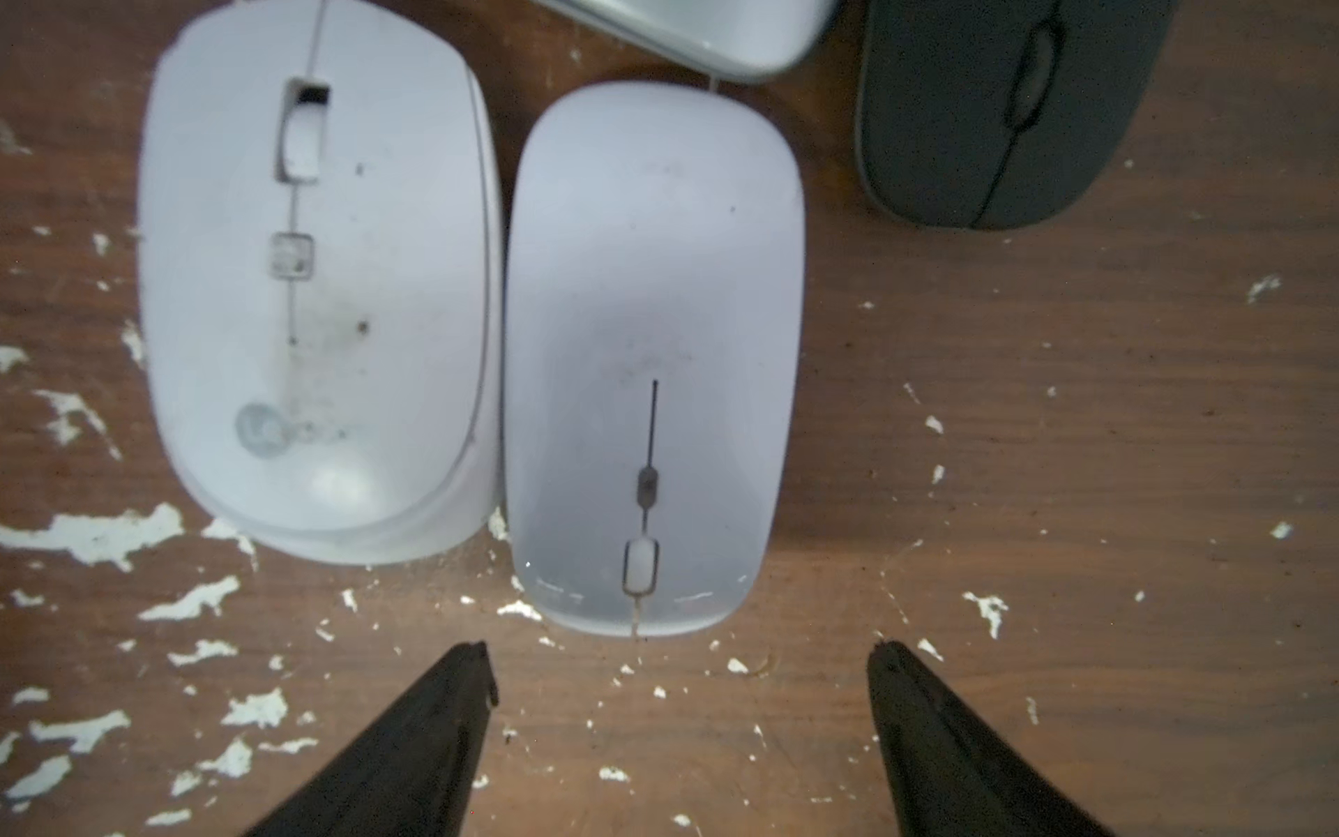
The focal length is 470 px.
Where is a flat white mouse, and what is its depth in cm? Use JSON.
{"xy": [652, 348], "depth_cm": 9.1}
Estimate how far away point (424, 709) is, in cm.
8.2
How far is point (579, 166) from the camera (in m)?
0.084
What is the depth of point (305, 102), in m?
0.078
